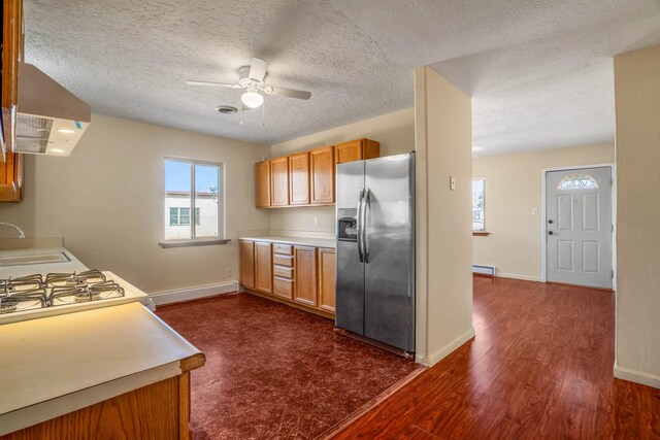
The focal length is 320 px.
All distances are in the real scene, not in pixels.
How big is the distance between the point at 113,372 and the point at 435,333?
2380 millimetres

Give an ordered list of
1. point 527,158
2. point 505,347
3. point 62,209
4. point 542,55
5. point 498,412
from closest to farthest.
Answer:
point 498,412 → point 542,55 → point 505,347 → point 62,209 → point 527,158

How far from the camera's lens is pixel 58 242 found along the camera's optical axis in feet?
11.5

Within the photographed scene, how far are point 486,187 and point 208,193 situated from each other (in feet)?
16.7

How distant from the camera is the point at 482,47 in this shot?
2.25 metres

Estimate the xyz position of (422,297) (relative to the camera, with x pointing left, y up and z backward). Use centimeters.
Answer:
(-74, -62, -254)

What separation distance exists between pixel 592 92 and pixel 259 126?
12.0ft

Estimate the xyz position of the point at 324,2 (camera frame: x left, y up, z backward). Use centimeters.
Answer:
(3, 124, -180)

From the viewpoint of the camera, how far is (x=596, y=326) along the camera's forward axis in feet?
11.0

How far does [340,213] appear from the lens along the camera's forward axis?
3.19 m

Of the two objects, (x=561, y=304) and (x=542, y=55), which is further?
(x=561, y=304)

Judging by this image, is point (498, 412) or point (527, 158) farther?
point (527, 158)

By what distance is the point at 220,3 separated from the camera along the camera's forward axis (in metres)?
1.81

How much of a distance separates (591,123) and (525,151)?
5.62ft

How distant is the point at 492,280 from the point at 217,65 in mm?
5469

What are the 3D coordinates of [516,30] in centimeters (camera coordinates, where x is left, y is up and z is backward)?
(-120, 122, -203)

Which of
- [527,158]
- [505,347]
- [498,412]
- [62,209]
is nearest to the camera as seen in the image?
[498,412]

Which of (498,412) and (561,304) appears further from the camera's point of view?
(561,304)

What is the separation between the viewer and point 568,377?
2.31 metres

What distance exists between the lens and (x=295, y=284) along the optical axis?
13.1 feet

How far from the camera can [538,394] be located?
2107 millimetres

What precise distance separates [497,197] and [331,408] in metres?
5.40

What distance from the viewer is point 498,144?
514cm
